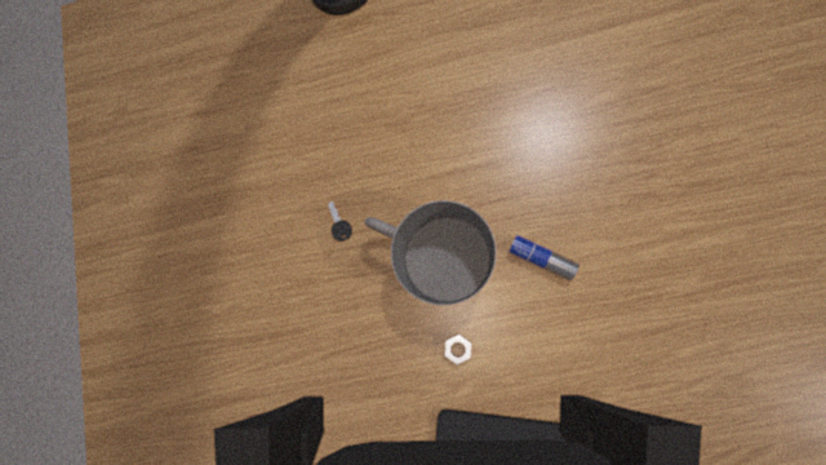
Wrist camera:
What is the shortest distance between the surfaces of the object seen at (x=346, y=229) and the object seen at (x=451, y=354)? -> Around 158 millimetres.
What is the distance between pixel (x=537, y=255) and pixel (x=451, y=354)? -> Around 137 millimetres.
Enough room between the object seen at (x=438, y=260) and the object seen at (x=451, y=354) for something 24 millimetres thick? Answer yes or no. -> Yes.
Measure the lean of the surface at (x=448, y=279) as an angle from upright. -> Around 90 deg.
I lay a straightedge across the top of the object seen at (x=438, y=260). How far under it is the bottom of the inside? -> Around 72 millimetres.
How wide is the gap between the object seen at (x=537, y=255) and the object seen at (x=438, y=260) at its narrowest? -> Around 19 millimetres.
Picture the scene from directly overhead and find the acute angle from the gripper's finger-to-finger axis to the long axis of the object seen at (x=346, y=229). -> Around 68 deg.
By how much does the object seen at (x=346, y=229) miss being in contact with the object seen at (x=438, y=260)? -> Around 40 millimetres.
